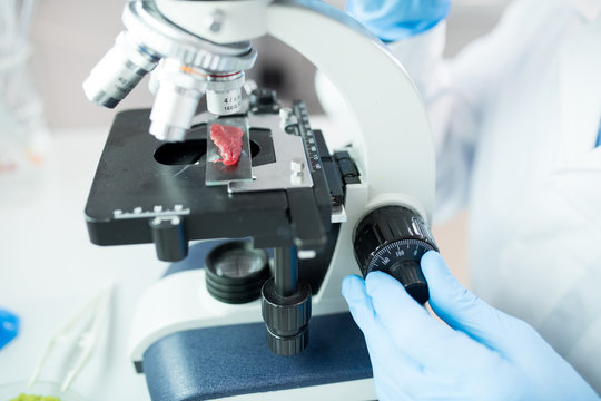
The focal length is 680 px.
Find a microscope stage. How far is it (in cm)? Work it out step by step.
Position in the image: (186, 196)
Edge pixels: (95, 176), (331, 214)
Apparent span = √((331 - 95)² + (214 - 176)²) = 239 px
Real span ≈ 12.6 cm
Depth = focal length × real span / apparent span = 680 × 12.6 / 239 = 35.8 cm
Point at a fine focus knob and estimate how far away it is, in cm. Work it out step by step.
Position in the image: (395, 246)
Edge pixels: (371, 212), (429, 296)
Apparent span = √((429 - 371)² + (296 - 212)²) = 102 px
Real span ≈ 5.7 cm
Depth = focal length × real span / apparent span = 680 × 5.7 / 102 = 38.0 cm
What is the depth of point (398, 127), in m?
0.387
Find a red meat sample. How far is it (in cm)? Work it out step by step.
Position in the image: (227, 143)
Edge pixels: (219, 124), (234, 164)
Apparent span = √((234 - 219)² + (164 - 124)²) = 43 px
Real span ≈ 2.4 cm
Depth = focal length × real span / apparent span = 680 × 2.4 / 43 = 38.0 cm
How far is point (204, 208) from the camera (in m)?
0.353
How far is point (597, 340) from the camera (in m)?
0.409
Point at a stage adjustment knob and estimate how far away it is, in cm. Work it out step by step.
Position in the image: (286, 319)
Edge pixels: (273, 279), (289, 355)
Apparent span = √((289 - 273)² + (355 - 279)²) = 78 px
Real span ≈ 4.4 cm
Depth = focal length × real span / apparent span = 680 × 4.4 / 78 = 38.4 cm
